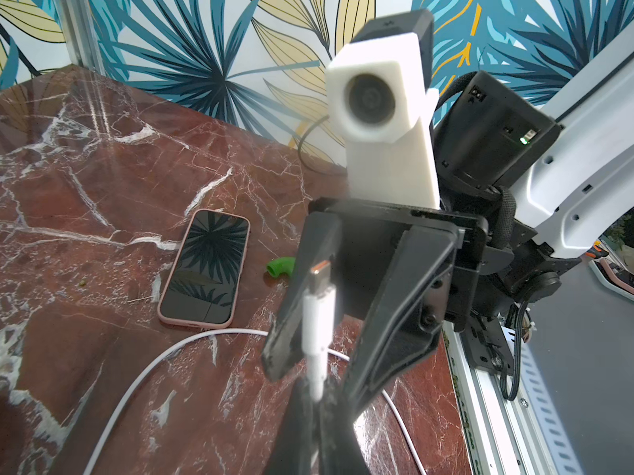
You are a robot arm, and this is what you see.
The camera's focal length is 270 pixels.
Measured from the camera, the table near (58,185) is 32.3 centimeters away.
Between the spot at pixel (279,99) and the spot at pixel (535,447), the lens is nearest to the spot at pixel (535,447).
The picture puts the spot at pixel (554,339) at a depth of 43.2 centimeters.
